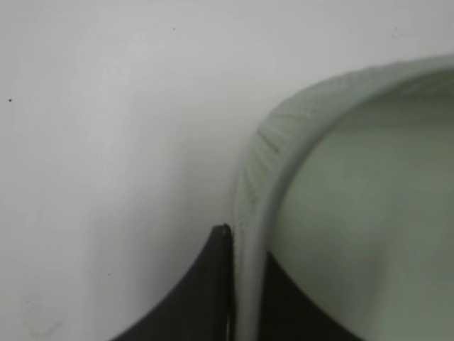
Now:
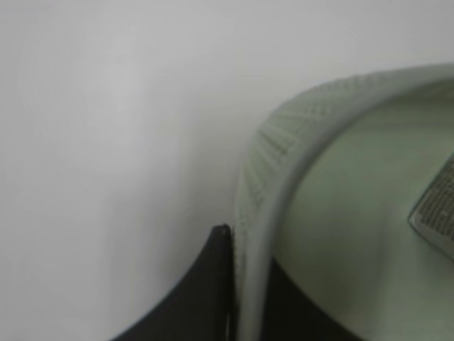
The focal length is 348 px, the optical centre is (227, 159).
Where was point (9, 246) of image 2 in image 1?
[28, 180]
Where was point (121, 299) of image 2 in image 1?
[152, 243]
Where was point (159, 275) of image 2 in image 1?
[193, 218]
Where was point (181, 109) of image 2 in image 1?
[219, 30]
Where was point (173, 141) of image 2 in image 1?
[210, 66]
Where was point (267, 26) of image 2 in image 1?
out of view
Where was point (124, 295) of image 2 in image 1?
[155, 239]
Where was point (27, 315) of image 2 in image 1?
[46, 260]
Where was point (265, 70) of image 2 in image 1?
out of view
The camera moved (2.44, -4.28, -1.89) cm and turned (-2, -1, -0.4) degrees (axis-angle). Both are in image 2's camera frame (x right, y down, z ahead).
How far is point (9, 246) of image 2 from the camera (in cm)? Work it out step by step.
In image 1: (28, 180)
Lens distortion: small
With the camera's turn undone = (28, 180) rotated by (2, 1, 0.4) degrees = (36, 166)
Shift in y = 166 − 246 = -80 px
Pixels from centre = 166 − 159 = 7 px
Depth = (focal length × move down − pixels from centre × move ahead) ÷ shift = (348 × (-4.28) − 7 × (-1.89)) ÷ (-80) = (-1489.44 − (-13.23)) ÷ (-80) = -1476.21 ÷ (-80) = 18.5 cm
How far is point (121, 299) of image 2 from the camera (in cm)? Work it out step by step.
In image 1: (152, 243)
Lens distortion: small
With the camera's turn undone = (152, 243) rotated by (2, 1, 0.4) degrees = (158, 229)
Shift in y = 229 − 299 = -70 px
Pixels from centre = 229 − 159 = 70 px
Depth = (focal length × move down − pixels from centre × move ahead) ÷ shift = (348 × (-4.28) − 70 × (-1.89)) ÷ (-70) = (-1489.44 − (-132.3)) ÷ (-70) = -1357.14 ÷ (-70) = 19.4 cm
